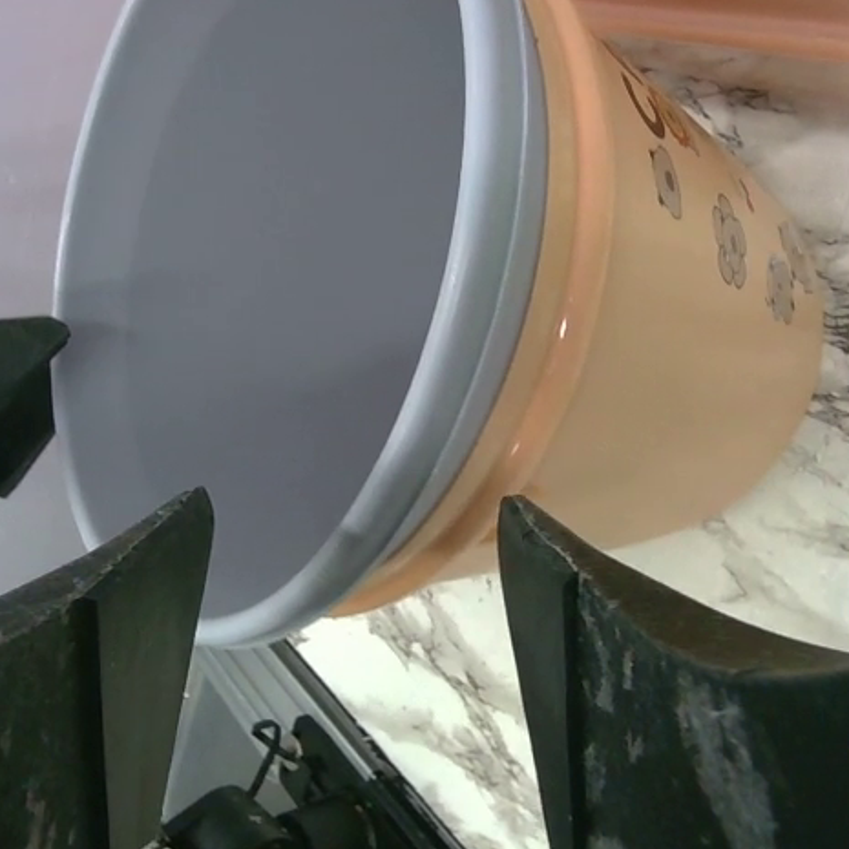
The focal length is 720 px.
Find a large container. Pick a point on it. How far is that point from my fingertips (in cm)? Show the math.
Where the fingertips would meet: at (350, 512), depth ≈ 14.9 cm
Large container: at (597, 325), depth ≈ 17.3 cm
Forward = object depth − fingertip depth = 17.3 − 14.9 = 2.4 cm
Right of the fingertips ≈ 5.9 cm
Down from the fingertips ≈ -4.2 cm
Straight-line distance = √(forward² + right² + down²) = √(2.4² + 5.9² + (-4.2)²) = 7.6 cm
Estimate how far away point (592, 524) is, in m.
0.239
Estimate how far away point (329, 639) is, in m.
0.592
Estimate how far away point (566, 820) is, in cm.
8.8
